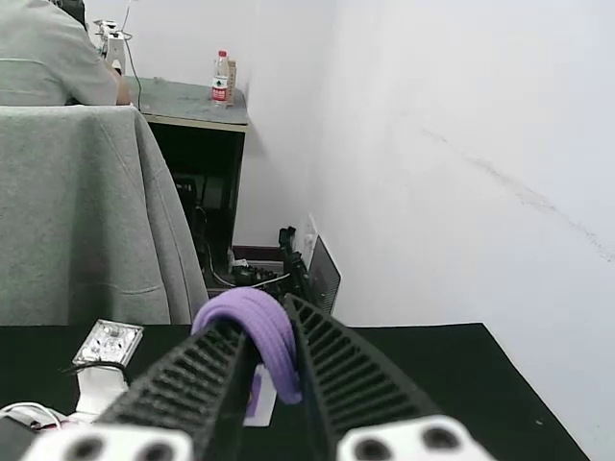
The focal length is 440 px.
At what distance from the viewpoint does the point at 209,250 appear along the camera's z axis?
198.5 cm

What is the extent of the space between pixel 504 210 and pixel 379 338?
0.962 feet

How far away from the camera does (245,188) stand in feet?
6.163

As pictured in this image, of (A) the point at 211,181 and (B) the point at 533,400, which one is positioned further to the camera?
(A) the point at 211,181

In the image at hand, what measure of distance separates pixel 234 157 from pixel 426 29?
40.57 inches

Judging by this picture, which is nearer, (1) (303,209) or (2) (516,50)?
(2) (516,50)

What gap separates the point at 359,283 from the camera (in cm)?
120.9

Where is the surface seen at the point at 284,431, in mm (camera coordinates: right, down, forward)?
(-18, 225, 479)

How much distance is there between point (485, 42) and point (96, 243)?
0.784 m

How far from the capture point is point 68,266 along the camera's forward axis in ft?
2.421

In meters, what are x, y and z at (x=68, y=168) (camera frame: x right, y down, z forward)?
(-0.362, -0.091, 0.681)

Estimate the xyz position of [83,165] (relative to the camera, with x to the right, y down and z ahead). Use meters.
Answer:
(-0.352, -0.099, 0.706)

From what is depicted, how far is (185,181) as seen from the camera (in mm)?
1948

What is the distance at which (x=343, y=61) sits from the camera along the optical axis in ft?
4.812

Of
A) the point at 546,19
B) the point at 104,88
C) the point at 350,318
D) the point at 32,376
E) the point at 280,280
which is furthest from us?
the point at 280,280

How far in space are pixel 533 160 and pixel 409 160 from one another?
36.9 centimetres

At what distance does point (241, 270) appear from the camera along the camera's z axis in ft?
6.157

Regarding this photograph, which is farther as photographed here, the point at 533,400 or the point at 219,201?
the point at 219,201

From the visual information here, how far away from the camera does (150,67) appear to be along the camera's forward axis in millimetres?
1845

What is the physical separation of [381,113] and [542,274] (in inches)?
26.55

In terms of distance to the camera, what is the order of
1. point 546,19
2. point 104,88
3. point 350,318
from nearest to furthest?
1. point 546,19
2. point 104,88
3. point 350,318

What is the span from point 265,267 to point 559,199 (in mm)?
1426

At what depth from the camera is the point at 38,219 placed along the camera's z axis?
2.195 feet
